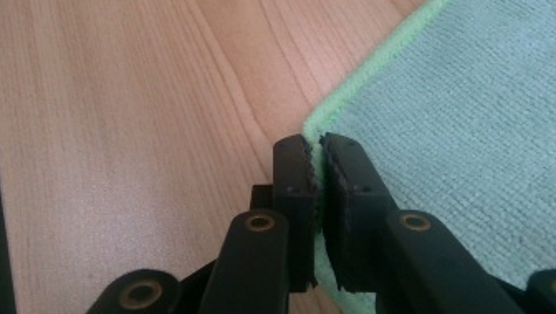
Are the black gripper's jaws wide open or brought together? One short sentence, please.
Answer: The jaws are nearly closed, with only a narrow gap between them.
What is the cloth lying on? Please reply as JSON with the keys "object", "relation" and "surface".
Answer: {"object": "cloth", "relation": "on", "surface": "wood-grain surface"}
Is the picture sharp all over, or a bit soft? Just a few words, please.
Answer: A bit soft and grainy
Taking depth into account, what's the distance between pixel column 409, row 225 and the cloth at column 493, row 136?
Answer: around 4.6 cm
